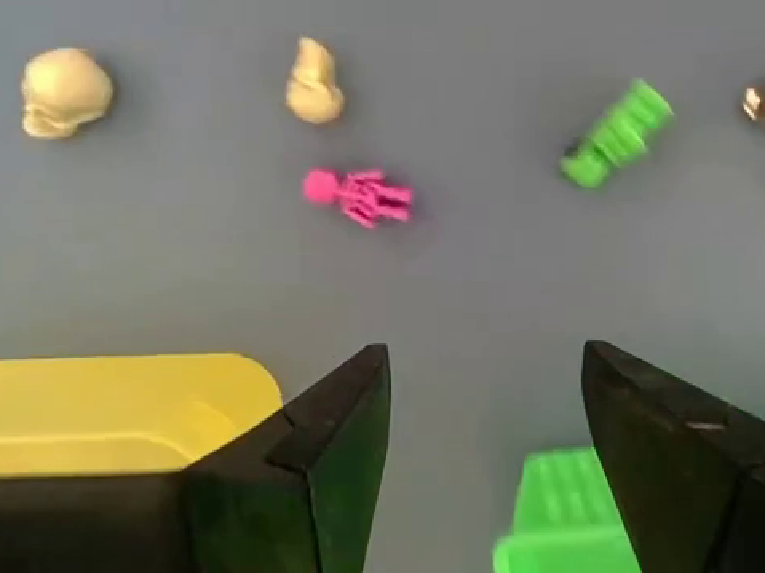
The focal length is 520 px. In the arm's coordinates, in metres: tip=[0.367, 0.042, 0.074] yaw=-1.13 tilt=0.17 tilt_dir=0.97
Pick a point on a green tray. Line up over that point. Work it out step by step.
Green tray: pixel (567, 540)
Going straight down, the gripper lands at: (483, 291)
Offset right in the picture ≈ 0.025 m
Offset up in the picture ≈ -0.058 m
Picture right, in the arm's axes = (cos(yaw), sin(yaw)) = (cos(-1.13), sin(-1.13)) = (0.427, -0.904)
Picture up, in the arm's axes = (-sin(yaw), cos(yaw)) = (0.904, 0.427)
Move = offset right × picture right + offset up × picture up = 0.025 × (0.427, -0.904) + (-0.058) × (0.904, 0.427) = (-0.042, -0.047) m
Target = tip + move = (0.367, 0.042) + (-0.042, -0.047) = (0.325, -0.005) m
Length of the move = √((-0.042)² + (-0.047)²) = 0.063 m
Lined up already (within 0.02 m)? 0.063 ≥ 0.02, so no
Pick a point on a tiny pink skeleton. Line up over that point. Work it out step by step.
Tiny pink skeleton: pixel (371, 200)
Going straight down, the gripper lands at: (483, 291)
Offset right in the picture ≈ -0.037 m
Offset up in the picture ≈ 0.032 m
Picture right, in the arm's axes = (cos(yaw), sin(yaw)) = (cos(-1.13), sin(-1.13)) = (0.427, -0.904)
Picture up, in the arm's axes = (-sin(yaw), cos(yaw)) = (0.904, 0.427)
Move = offset right × picture right + offset up × picture up = -0.037 × (0.427, -0.904) + 0.032 × (0.904, 0.427) = (0.013, 0.047) m
Target = tip + move = (0.367, 0.042) + (0.013, 0.047) = (0.380, 0.089) m
Length of the move = √(0.013² + 0.047²) = 0.049 m
Lined up already (within 0.02 m)? 0.049 ≥ 0.02, so no
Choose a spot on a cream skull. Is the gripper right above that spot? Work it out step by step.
Cream skull: pixel (66, 85)
Going straight down, the gripper lands at: (483, 291)
Offset right in the picture ≈ -0.129 m
Offset up in the picture ≈ 0.066 m
Picture right, in the arm's axes = (cos(yaw), sin(yaw)) = (cos(-1.13), sin(-1.13)) = (0.427, -0.904)
Picture up, in the arm's axes = (-sin(yaw), cos(yaw)) = (0.904, 0.427)
Move = offset right × picture right + offset up × picture up = -0.129 × (0.427, -0.904) + 0.066 × (0.904, 0.427) = (0.005, 0.145) m
Target = tip + move = (0.367, 0.042) + (0.005, 0.145) = (0.372, 0.187) m
Length of the move = √(0.005² + 0.145²) = 0.145 m
Lined up (within 0.02 m)? 0.145 ≥ 0.02, so no
